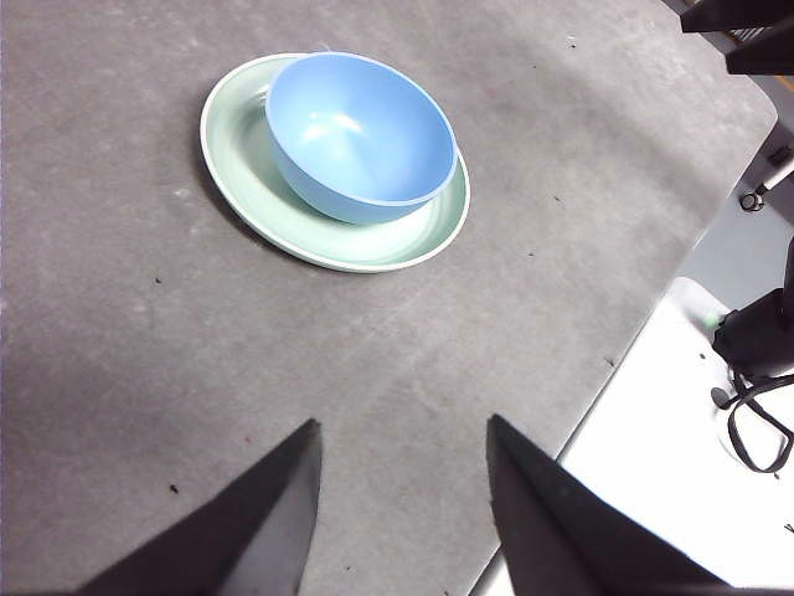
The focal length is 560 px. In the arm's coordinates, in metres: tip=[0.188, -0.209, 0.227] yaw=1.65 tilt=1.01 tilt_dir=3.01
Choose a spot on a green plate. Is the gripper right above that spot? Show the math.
Green plate: at (238, 158)
Where the gripper would land: (280, 586)
Offset right in the image ≈ -0.067 m
Offset up in the image ≈ 0.261 m
Image right, in the arm's axes = (cos(yaw), sin(yaw)) = (cos(1.65), sin(1.65)) = (-0.079, 0.997)
Image up, in the arm's axes = (-sin(yaw), cos(yaw)) = (-0.997, -0.079)
Move = offset right × image right + offset up × image up = -0.067 × (-0.079, 0.997) + 0.261 × (-0.997, -0.079) = (-0.255, -0.087) m
Goal = tip + move = (0.188, -0.209) + (-0.255, -0.087) = (-0.067, -0.296) m
Distance to move = √((-0.255)² + (-0.087)²) = 0.269 m
Lined up (within 0.02 m)? 0.269 ≥ 0.02, so no
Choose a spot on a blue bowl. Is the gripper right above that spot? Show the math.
Blue bowl: at (362, 142)
Where the gripper would land: (280, 586)
Offset right in the image ≈ 0.021 m
Offset up in the image ≈ 0.313 m
Image right, in the arm's axes = (cos(yaw), sin(yaw)) = (cos(1.65), sin(1.65)) = (-0.079, 0.997)
Image up, in the arm's axes = (-sin(yaw), cos(yaw)) = (-0.997, -0.079)
Move = offset right × image right + offset up × image up = 0.021 × (-0.079, 0.997) + 0.313 × (-0.997, -0.079) = (-0.314, -0.004) m
Goal = tip + move = (0.188, -0.209) + (-0.314, -0.004) = (-0.126, -0.213) m
Distance to move = √((-0.314)² + (-0.004)²) = 0.314 m
Lined up (within 0.02 m)? 0.314 ≥ 0.02, so no
